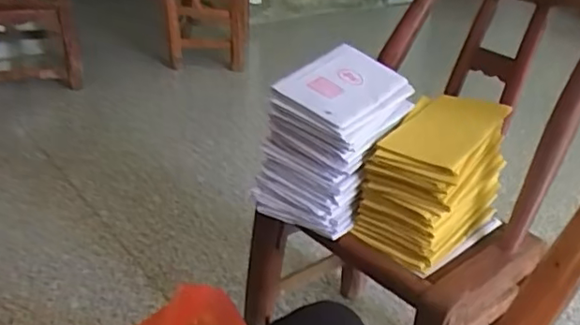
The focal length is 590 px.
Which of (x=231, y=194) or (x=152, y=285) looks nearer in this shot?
(x=152, y=285)

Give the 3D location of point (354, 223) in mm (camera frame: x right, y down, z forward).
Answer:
(96, 90, 879)

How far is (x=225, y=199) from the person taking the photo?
4.994 feet

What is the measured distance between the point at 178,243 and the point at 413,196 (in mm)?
689

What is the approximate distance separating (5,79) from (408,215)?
175.1 centimetres

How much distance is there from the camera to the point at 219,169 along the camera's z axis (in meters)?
1.654

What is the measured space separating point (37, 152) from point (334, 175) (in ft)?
3.798

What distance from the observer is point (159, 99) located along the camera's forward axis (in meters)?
2.066

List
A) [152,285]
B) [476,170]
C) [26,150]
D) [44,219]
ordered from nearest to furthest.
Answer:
[476,170] → [152,285] → [44,219] → [26,150]

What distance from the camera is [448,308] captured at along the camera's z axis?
0.721 m

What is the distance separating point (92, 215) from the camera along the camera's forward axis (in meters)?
1.440

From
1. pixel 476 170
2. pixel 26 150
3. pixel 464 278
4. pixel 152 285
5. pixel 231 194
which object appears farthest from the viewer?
pixel 26 150

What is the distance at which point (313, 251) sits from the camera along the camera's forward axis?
1319mm

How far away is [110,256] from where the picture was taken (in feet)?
4.250

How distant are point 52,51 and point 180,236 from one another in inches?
53.56

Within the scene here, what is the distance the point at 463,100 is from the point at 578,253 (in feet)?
1.525

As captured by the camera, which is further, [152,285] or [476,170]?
[152,285]

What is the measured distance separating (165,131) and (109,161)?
0.214m

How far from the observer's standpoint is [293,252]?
1335 mm

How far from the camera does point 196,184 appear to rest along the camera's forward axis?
156.7 cm

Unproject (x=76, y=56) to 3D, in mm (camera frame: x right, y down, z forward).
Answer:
(-715, -357, 2030)

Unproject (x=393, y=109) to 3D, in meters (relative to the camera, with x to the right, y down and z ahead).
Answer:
(0.154, -0.079, 0.872)

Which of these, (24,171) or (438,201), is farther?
(24,171)
